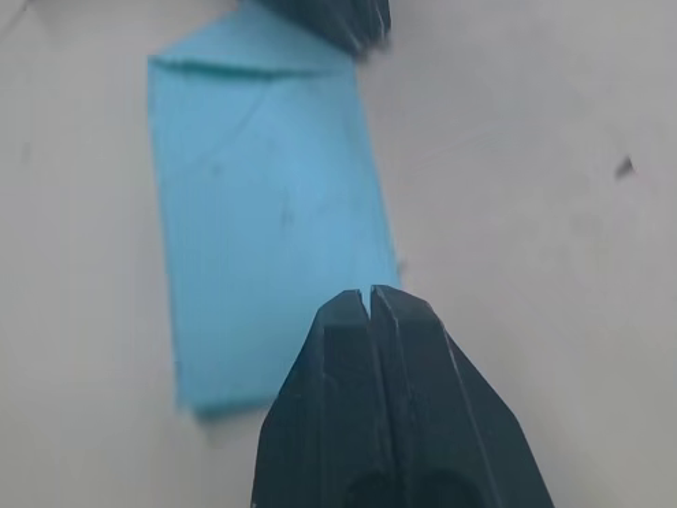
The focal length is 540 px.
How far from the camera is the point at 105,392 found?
0.092m

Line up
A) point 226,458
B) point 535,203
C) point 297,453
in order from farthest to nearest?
point 535,203 > point 226,458 > point 297,453

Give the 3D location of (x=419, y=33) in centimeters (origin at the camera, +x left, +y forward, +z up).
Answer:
(-1.9, 12.9, 5.3)

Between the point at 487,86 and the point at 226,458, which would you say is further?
the point at 487,86

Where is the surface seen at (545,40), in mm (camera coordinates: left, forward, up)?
(-50, 131, 52)

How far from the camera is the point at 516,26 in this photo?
0.132m

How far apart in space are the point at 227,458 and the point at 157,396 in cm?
1.6

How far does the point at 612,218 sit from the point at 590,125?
0.023 meters

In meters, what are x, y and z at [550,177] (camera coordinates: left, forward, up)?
(-0.045, 0.116, 0.016)

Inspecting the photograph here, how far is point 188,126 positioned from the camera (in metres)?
0.114

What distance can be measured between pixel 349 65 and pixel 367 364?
0.079 meters

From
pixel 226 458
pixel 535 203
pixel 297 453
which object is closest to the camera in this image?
pixel 297 453

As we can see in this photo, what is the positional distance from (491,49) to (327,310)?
8.0cm

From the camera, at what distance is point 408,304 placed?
89mm

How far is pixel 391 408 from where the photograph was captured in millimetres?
66

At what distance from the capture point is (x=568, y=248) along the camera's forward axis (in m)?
0.109

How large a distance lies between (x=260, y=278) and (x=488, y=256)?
0.149ft

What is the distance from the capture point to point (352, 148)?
4.60 inches

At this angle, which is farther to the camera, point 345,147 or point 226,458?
point 345,147

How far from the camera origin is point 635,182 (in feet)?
0.381

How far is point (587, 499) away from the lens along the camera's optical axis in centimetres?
9.0

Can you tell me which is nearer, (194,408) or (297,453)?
(297,453)
